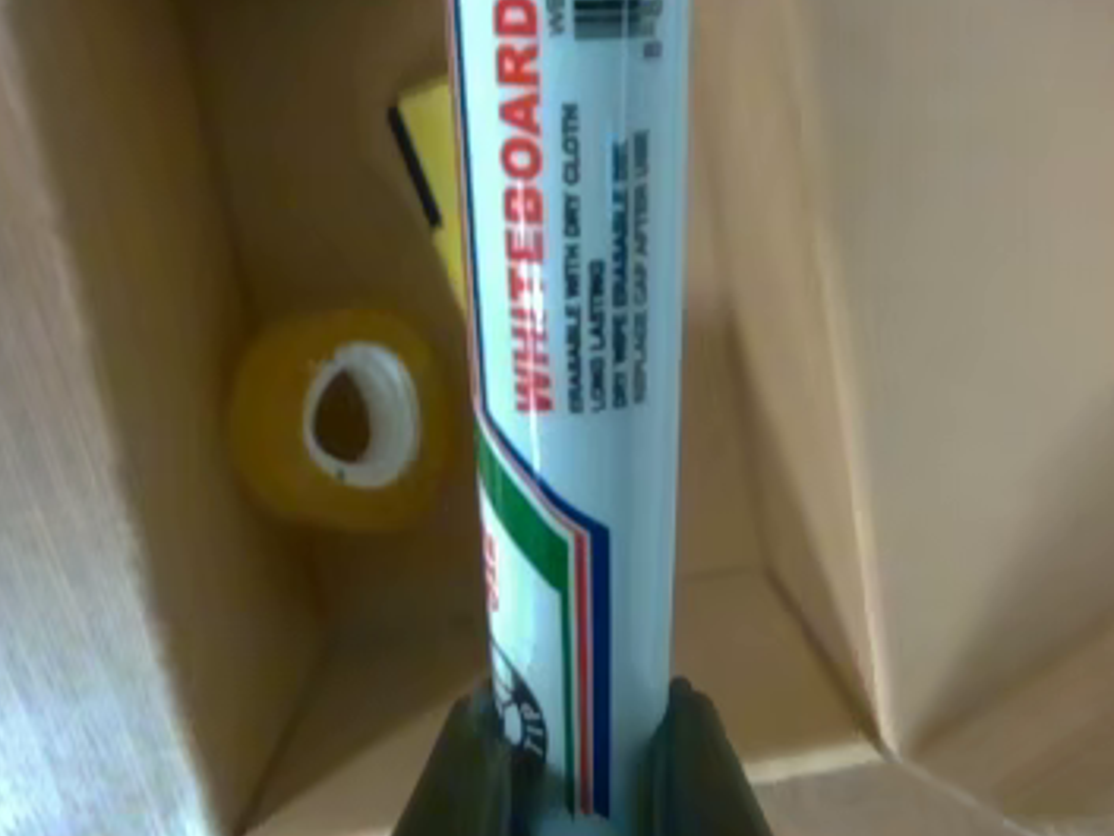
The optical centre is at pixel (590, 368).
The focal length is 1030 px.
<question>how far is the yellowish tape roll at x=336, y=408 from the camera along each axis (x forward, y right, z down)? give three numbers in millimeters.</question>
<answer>[263, -65, 10]</answer>
